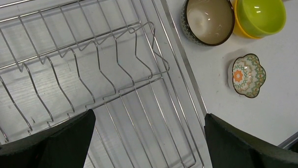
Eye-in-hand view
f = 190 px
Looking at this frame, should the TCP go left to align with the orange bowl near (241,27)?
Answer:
No.
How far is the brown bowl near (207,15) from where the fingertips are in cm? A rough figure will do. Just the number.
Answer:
34
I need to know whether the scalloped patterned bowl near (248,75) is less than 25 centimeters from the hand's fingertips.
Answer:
No.
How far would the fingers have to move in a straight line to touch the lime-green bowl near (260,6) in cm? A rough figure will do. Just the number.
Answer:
41
